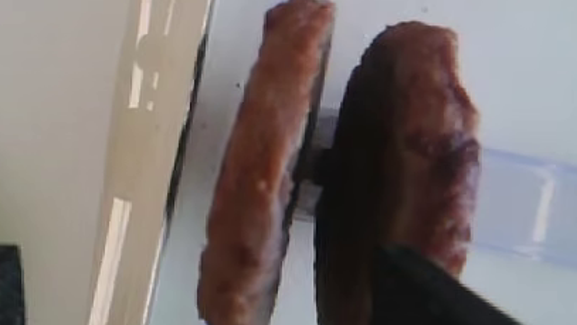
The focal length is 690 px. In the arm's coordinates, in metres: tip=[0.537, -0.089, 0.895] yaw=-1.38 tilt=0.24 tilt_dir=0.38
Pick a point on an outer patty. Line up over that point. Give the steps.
Outer patty: pixel (245, 223)
Spot straight below the gripper: (200, 254)
Offset right in the image ≈ 0.009 m
Offset up in the image ≈ 0.008 m
Image right, in the arm's axes = (cos(yaw), sin(yaw)) = (cos(-1.38), sin(-1.38)) = (0.190, -0.982)
Image up, in the arm's axes = (-sin(yaw), cos(yaw)) = (0.982, 0.190)
Move = offset right × image right + offset up × image up = 0.009 × (0.190, -0.982) + 0.008 × (0.982, 0.190) = (0.010, -0.007) m
Target = tip + move = (0.537, -0.089) + (0.010, -0.007) = (0.547, -0.096) m
Length of the move = √(0.010² + (-0.007)²) = 0.012 m
Lined up to begin with (within 0.02 m)? 0.012 < 0.02, so yes
